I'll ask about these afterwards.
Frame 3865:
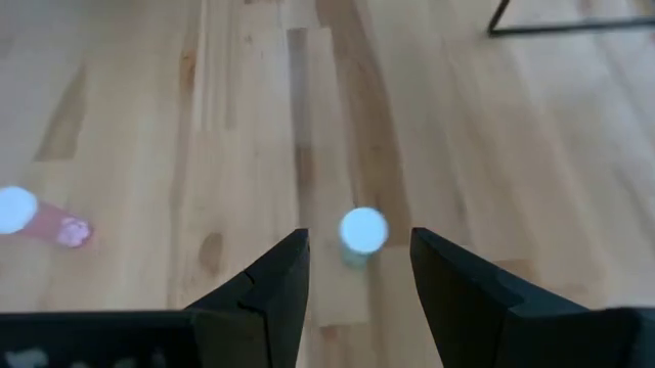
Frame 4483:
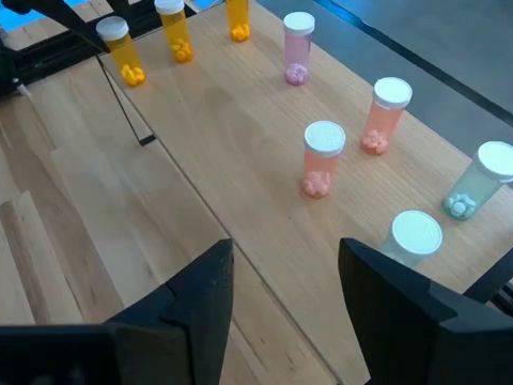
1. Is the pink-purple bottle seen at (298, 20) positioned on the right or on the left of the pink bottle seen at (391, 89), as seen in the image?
Left
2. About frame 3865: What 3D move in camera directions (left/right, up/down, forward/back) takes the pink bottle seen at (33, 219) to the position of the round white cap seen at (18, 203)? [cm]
0.3 cm to the left, 1.0 cm up, 0.6 cm back
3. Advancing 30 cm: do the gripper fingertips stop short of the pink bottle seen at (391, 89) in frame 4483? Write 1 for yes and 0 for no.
0
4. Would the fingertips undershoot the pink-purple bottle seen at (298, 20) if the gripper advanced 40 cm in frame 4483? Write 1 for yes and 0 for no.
0
